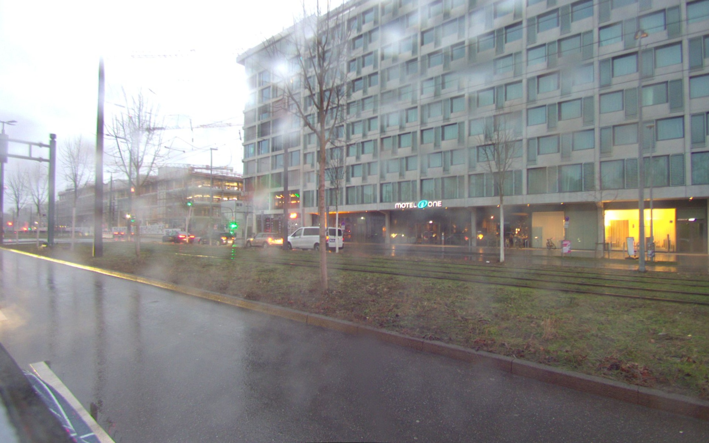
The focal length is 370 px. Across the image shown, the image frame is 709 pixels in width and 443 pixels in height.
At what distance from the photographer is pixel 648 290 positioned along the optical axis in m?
8.01

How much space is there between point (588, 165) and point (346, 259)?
85.1 ft

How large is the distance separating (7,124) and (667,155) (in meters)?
60.9

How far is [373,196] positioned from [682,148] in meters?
29.4

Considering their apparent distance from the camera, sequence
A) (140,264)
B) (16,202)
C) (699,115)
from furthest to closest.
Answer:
(16,202) > (699,115) > (140,264)

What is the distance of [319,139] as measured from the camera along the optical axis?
772 centimetres

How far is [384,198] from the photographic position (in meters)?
46.7

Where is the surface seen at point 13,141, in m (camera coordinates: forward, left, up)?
(22.67, 20.68, 4.71)

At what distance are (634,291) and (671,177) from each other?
27875 millimetres

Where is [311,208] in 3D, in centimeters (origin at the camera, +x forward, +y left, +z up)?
(5416, 554, 163)

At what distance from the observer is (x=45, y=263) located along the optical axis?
1669 cm

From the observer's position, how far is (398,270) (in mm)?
11847

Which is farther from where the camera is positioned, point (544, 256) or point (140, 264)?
point (544, 256)

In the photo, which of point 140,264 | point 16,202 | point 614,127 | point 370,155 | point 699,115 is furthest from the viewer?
point 370,155

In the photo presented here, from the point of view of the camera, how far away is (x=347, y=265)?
45.2 feet

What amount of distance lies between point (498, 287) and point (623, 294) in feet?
7.51

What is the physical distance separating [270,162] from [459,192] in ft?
119

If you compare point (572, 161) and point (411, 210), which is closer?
point (572, 161)

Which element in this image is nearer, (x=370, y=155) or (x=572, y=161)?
(x=572, y=161)

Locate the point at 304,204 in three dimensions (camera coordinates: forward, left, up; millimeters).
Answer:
(55807, 6734, 2359)

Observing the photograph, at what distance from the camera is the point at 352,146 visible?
25.9 ft

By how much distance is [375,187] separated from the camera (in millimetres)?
46566

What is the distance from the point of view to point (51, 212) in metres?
24.0
